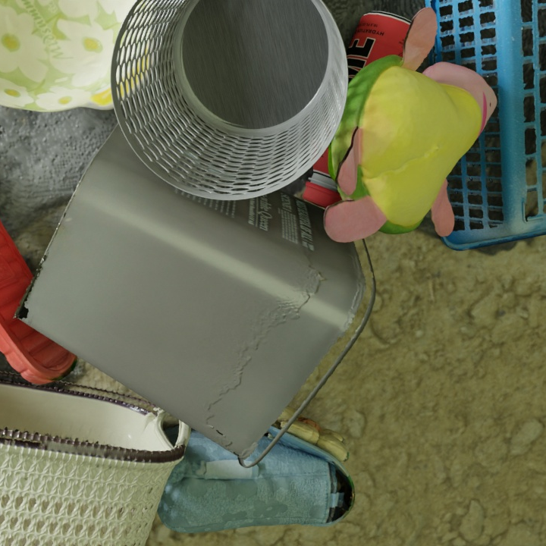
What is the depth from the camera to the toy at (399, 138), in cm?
56.5
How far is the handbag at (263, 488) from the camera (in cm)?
67.5
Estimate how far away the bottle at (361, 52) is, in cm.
64.2
